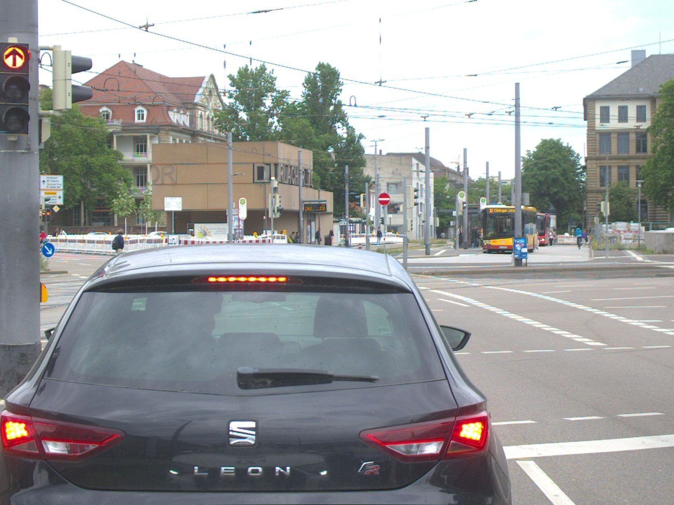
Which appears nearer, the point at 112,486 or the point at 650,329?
the point at 112,486

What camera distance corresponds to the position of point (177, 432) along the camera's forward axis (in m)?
4.19

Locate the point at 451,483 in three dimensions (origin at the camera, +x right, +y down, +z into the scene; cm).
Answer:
(34, 68, 427)

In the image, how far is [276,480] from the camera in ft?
13.8

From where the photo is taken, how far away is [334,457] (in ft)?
13.6

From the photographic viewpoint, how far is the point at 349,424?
4.28 m

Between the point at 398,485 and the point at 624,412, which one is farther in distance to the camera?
the point at 624,412

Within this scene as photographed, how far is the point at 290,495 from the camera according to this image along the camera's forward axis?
13.7ft

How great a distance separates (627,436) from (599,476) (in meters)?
1.84

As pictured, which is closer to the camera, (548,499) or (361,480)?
(361,480)

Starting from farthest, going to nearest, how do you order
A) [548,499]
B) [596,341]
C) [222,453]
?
1. [596,341]
2. [548,499]
3. [222,453]

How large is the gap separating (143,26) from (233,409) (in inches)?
936

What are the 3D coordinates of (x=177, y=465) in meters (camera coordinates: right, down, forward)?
(-0.46, 0.61, 4.16)

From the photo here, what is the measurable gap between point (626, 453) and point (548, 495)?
6.56ft

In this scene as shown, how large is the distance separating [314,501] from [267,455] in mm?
209

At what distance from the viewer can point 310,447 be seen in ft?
13.8

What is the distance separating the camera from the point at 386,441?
428cm

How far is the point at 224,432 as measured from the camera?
4.17 m

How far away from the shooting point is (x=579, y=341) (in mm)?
21350

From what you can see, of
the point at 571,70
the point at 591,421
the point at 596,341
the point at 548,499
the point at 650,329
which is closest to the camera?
the point at 548,499

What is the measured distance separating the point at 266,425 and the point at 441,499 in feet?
1.92

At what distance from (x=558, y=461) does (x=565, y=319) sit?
16.3 meters

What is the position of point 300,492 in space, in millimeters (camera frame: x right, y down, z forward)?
(-107, 690, 4179)
